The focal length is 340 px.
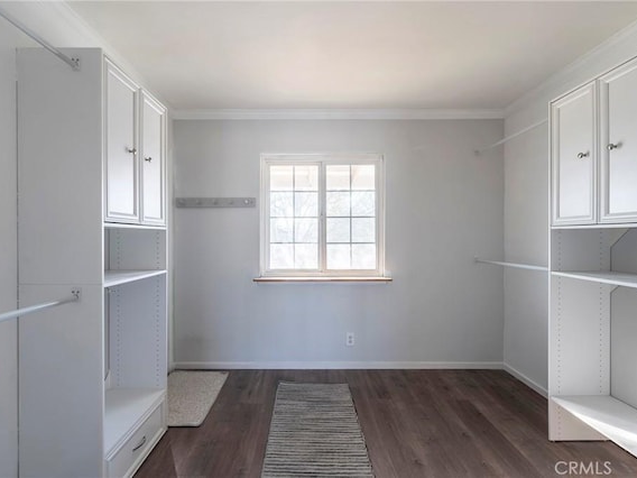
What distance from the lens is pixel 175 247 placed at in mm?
3299

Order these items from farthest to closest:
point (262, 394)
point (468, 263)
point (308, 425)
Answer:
point (468, 263) → point (262, 394) → point (308, 425)

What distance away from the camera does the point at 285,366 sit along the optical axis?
3.24 metres

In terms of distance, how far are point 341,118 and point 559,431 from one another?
2936 mm

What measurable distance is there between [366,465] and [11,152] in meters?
2.34

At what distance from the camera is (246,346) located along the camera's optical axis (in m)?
3.26

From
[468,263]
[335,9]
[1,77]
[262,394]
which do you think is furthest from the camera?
[468,263]

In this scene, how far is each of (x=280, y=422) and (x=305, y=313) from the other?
1.09m

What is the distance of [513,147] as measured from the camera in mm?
3074

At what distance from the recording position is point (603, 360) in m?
2.03

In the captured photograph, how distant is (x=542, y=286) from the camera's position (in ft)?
8.81

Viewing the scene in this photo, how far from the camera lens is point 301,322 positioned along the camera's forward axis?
10.7 ft

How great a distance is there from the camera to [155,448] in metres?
2.06

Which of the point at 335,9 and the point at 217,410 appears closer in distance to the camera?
the point at 335,9

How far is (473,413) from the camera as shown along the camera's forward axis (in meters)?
2.39

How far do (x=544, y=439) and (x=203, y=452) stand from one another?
2.11 m

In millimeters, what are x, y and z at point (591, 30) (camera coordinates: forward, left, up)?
(1955, -1644, 1252)

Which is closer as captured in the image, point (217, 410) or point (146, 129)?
point (146, 129)

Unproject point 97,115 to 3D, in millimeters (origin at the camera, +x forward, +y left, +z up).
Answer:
(1543, 993, 557)

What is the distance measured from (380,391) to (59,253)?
239 centimetres

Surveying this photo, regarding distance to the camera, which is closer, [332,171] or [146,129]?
[146,129]

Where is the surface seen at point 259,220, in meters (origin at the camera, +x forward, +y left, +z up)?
(3.26, 0.57, 0.18)

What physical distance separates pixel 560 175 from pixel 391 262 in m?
1.58
